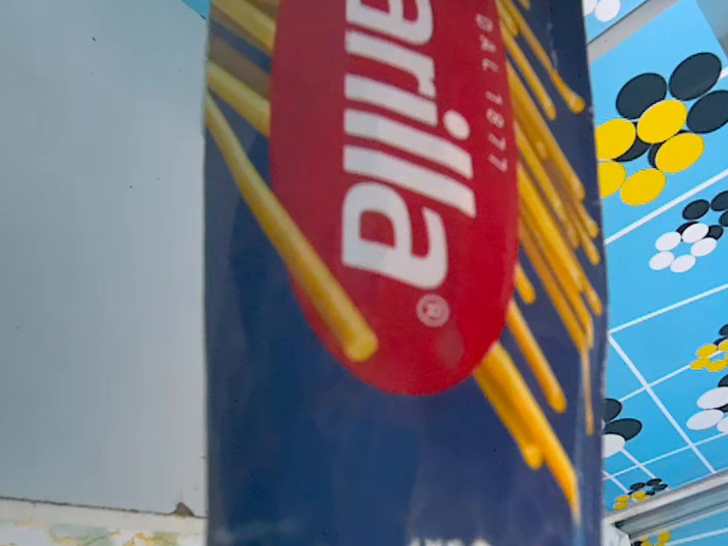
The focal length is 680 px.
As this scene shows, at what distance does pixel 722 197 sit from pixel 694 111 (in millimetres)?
91

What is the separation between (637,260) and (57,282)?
49.3 centimetres

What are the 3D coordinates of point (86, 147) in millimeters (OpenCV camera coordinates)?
(-78, -33, 206)

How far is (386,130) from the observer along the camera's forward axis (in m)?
0.07

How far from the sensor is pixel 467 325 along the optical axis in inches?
2.61

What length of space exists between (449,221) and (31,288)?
0.13 meters

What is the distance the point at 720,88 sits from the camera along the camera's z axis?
449 millimetres

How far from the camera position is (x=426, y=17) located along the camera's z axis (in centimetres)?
8.2

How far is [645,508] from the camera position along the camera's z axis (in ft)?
2.94

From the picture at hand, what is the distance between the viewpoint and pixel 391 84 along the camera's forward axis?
77 millimetres

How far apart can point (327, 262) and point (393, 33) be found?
0.03m

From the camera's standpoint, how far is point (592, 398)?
71 mm

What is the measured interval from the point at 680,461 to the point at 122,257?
81.8cm

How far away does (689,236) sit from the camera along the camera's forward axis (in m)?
0.55

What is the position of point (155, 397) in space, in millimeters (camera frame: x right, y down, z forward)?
(-54, 31, 183)

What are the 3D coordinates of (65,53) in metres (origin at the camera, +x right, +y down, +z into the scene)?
(-0.088, -0.060, 0.218)

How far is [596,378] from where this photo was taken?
7.3 centimetres

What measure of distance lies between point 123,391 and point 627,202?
436 millimetres
